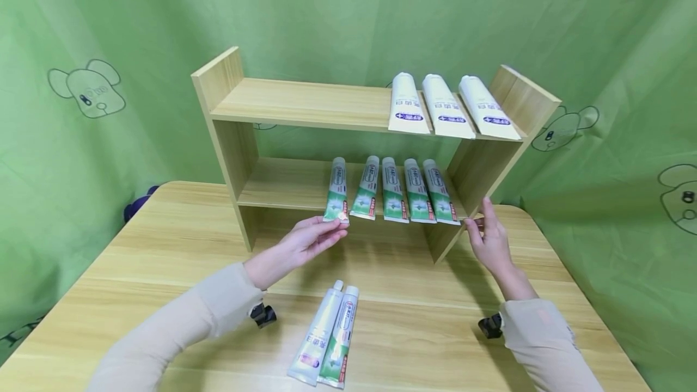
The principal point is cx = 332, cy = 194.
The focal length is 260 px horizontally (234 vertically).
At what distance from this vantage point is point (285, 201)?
1.543 ft

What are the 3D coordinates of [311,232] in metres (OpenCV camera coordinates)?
(-0.031, 0.062, 0.388)

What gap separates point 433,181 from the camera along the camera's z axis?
19.31 inches

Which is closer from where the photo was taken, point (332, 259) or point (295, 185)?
point (295, 185)

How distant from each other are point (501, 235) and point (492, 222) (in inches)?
1.23

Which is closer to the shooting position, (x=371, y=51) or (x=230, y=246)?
(x=371, y=51)

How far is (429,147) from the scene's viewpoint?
24.21 inches

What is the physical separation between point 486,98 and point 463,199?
0.645ft

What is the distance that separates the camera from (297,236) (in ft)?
1.23

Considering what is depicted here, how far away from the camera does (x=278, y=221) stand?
0.69 meters

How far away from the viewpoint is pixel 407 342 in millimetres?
449

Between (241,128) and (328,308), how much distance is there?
38.1 cm

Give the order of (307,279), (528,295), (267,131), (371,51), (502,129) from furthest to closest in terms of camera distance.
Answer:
(267,131), (307,279), (371,51), (528,295), (502,129)

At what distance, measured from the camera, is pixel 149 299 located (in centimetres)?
46.6

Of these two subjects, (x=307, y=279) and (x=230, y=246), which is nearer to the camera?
(x=307, y=279)

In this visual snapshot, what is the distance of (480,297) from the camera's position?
52.1 centimetres

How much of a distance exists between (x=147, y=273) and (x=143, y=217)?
16.8 centimetres

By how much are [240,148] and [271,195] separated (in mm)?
104

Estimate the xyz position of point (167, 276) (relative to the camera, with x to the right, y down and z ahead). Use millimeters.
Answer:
(-323, 179, 517)

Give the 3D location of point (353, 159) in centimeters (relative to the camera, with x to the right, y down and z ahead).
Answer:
(5.2, -9.2, 62.7)

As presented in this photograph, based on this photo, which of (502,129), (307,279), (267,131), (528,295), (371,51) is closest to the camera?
(502,129)

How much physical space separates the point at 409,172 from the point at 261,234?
14.49 inches

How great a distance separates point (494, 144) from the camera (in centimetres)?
39.0
